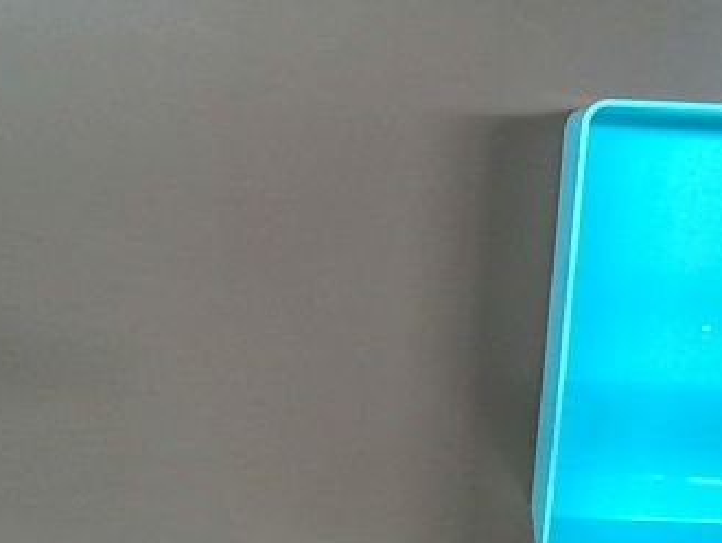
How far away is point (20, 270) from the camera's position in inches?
22.38

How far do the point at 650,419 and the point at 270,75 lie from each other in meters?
0.341

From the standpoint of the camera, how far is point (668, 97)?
1.709 ft

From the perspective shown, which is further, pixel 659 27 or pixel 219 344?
pixel 219 344

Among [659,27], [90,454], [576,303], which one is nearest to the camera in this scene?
[659,27]

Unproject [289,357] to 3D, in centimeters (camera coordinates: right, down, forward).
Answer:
(-4.7, 5.8, 57.1)

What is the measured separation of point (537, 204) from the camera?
540 millimetres

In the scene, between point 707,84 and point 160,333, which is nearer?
point 707,84

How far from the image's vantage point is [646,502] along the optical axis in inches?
22.97

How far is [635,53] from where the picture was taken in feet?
1.692

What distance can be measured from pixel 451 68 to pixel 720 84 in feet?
0.553

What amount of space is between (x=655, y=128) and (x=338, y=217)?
20.8 centimetres

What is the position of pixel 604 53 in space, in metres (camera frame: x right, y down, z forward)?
(0.151, -0.135, 0.516)

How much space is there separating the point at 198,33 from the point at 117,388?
0.796 feet

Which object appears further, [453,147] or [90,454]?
[90,454]

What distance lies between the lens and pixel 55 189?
555 mm

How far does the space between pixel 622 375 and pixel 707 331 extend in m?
0.063

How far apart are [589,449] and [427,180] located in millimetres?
217

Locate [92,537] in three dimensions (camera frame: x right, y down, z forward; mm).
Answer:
(-191, 190, 610)

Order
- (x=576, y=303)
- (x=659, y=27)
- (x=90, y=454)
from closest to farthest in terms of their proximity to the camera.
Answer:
(x=659, y=27) < (x=576, y=303) < (x=90, y=454)

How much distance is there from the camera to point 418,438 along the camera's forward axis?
579 millimetres

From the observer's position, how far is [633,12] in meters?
0.510

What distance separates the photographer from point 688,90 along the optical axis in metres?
0.519
